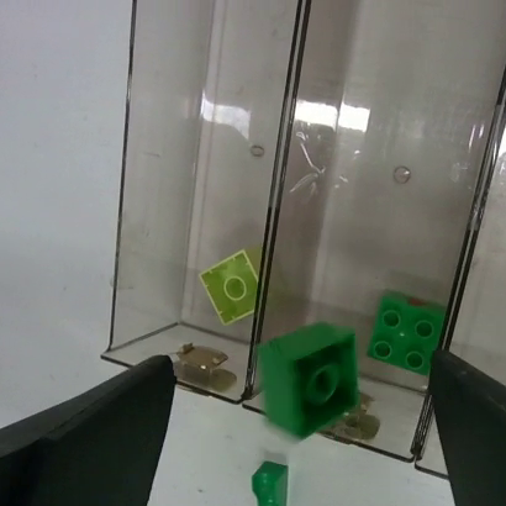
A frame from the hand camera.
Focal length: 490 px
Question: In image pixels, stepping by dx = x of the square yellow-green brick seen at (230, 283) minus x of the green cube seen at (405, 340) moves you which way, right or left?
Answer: Left

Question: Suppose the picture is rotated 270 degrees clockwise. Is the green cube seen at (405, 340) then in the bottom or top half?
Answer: Top

